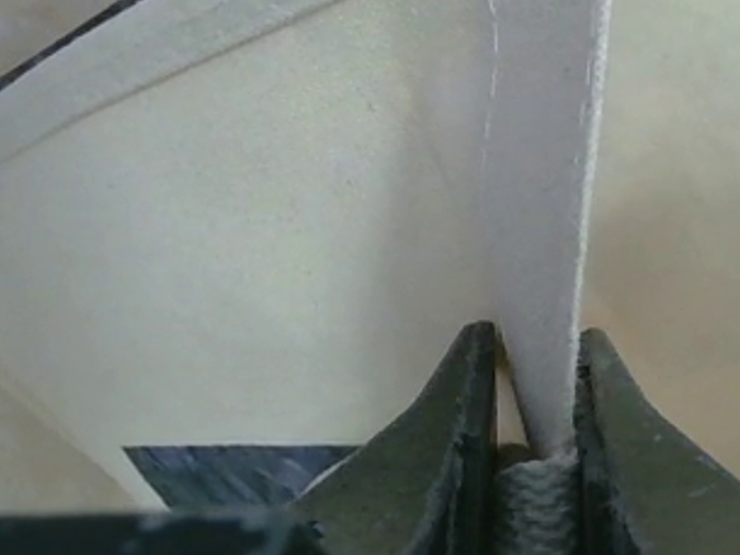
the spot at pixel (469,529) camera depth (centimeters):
8.9
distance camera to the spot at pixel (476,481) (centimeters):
9.7
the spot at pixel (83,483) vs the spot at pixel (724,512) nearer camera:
spot at pixel (724,512)
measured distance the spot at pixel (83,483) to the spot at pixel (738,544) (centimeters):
36.3
